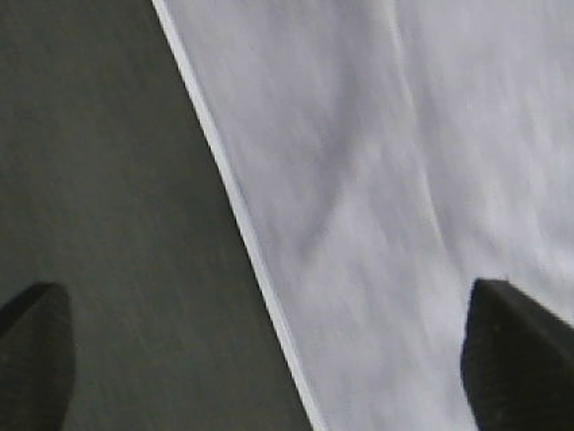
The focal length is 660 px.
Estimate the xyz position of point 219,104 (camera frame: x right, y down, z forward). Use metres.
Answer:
(-0.032, -0.052, 0.308)

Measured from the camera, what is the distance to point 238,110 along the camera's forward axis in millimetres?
309

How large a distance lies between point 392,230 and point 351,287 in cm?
3.3

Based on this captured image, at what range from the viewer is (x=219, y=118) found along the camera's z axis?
12.16 inches

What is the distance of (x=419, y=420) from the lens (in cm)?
32.3

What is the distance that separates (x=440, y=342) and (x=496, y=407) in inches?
8.50

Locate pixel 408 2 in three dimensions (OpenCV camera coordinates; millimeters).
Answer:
(57, -101, 309)

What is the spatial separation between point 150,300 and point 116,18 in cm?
13.2

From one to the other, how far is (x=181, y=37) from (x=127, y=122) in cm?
4.7

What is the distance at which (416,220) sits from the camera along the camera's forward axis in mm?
318

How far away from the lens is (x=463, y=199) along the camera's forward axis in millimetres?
319

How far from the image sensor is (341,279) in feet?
1.04

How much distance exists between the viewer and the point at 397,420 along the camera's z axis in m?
0.32

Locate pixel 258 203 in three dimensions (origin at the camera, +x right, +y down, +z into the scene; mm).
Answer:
(-13, -6, 313)

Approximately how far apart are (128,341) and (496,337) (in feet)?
0.77

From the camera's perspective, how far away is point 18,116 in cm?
30.3

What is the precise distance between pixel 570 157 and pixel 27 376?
285mm

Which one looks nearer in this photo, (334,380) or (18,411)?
(18,411)

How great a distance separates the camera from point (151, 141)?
1.011 ft

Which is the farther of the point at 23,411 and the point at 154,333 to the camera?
the point at 154,333
